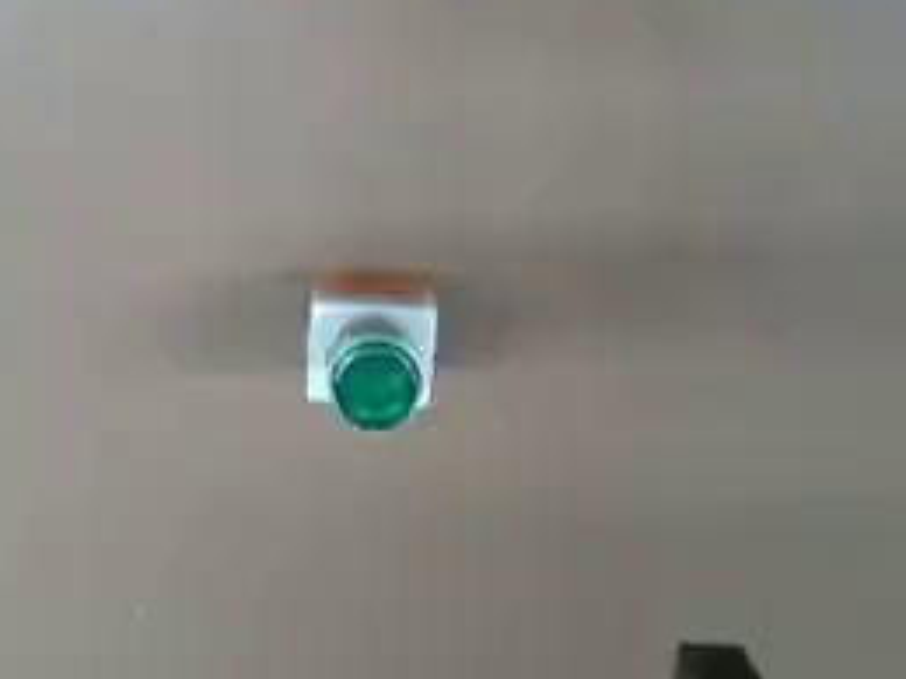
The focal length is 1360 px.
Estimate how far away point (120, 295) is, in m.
0.440
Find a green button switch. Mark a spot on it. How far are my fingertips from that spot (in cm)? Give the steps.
Where the fingertips would meet: at (287, 666), depth ≈ 15.6 cm
Green button switch: at (372, 365), depth ≈ 37.8 cm
Ahead = object depth - fingertip depth = 37.8 - 15.6 = 22.2 cm
Right of the fingertips ≈ 1.2 cm
Down from the fingertips ≈ -1.2 cm
Total distance = √(ahead² + right² + down²) = √(22.2² + 1.2² + (-1.2)²) = 22.3 cm
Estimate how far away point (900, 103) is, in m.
0.436
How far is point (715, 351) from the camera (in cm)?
45.1
